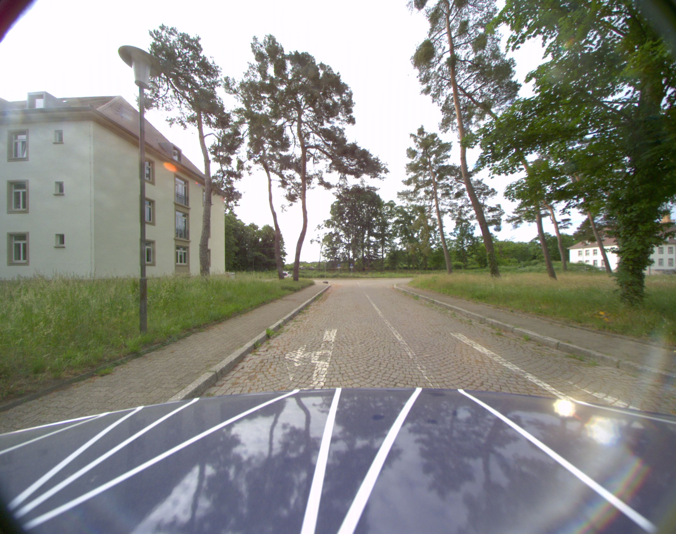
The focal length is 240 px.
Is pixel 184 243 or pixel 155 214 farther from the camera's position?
pixel 184 243

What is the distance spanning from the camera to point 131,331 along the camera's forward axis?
4636 mm

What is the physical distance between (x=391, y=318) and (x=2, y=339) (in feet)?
26.9

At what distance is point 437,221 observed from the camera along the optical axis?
3734 centimetres

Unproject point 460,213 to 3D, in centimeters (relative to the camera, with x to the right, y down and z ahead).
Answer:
(1843, -854, 3597)

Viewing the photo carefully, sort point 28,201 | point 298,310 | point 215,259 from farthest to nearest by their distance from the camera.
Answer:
1. point 215,259
2. point 28,201
3. point 298,310

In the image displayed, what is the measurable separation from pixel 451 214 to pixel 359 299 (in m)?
29.6

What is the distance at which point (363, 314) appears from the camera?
356 inches

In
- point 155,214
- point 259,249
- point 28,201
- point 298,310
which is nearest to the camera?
point 298,310

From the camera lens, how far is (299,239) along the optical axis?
71.6ft

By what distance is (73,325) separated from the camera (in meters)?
4.13

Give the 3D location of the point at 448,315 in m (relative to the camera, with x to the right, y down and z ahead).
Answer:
(4.20, 1.78, 9.12)

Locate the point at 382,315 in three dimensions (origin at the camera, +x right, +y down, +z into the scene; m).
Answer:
(1.63, 1.73, 8.88)

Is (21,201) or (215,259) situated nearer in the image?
(21,201)

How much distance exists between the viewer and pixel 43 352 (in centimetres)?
369

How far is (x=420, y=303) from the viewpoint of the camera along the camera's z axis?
12382 millimetres

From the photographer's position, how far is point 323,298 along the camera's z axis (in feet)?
47.1

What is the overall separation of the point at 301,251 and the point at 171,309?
644 inches

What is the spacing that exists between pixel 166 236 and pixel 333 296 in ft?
58.1

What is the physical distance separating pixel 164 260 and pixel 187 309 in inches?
766

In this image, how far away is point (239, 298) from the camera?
9349 mm

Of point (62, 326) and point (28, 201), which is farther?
point (28, 201)

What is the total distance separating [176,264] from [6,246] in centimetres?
976
